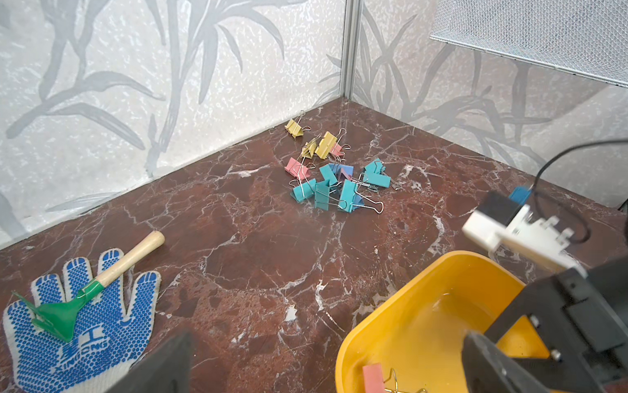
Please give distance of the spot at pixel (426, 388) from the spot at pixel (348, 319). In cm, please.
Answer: Around 10.5 cm, point to point.
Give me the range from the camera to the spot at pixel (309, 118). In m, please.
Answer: The spot at pixel (309, 118) sits about 0.742 m away.
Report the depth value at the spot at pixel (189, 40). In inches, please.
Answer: Maybe 20.4 in.
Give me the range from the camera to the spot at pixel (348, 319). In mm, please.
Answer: Approximately 349 mm.
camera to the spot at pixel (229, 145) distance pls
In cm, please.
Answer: 62.9 cm from the camera.
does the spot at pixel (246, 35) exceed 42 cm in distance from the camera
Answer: Yes.
